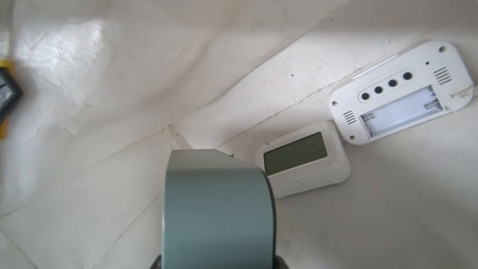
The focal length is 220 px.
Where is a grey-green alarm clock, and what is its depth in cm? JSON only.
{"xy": [218, 230], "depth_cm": 7.5}
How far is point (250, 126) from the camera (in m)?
0.267
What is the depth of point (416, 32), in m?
0.175
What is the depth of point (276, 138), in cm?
25.2
